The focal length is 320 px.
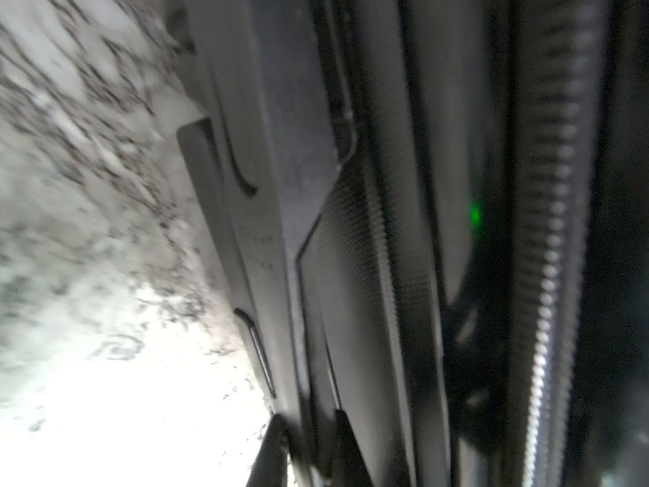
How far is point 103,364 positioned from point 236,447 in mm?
79

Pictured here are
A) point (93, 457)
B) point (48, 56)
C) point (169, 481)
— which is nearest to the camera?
point (48, 56)

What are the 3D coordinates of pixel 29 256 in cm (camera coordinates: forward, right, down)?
(8.3, -8.3, 0.3)

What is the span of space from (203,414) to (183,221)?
79mm

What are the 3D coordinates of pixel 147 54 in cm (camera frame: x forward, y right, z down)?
(10.0, -5.8, -5.8)

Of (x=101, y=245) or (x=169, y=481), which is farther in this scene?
(x=169, y=481)

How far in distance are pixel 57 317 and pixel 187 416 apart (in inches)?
2.53

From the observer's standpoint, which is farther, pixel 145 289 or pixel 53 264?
pixel 145 289

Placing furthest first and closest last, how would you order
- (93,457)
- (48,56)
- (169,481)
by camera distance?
(169,481) > (93,457) > (48,56)

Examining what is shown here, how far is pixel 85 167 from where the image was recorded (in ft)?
0.298

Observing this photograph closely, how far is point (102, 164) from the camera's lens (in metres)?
0.094

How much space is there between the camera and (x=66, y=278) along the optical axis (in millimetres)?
91

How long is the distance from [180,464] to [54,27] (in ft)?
0.489

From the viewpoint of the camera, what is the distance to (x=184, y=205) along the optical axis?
0.381 feet

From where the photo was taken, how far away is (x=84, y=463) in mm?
100

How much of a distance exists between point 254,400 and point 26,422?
0.295 ft

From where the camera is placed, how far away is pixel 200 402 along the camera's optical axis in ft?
0.433

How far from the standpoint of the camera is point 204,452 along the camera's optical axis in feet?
0.446

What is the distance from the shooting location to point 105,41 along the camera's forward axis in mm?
91

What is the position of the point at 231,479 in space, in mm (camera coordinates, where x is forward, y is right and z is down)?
(150, -45, 106)

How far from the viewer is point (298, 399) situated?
0.073 m

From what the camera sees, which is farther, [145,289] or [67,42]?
[145,289]

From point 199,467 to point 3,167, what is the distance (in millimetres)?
128
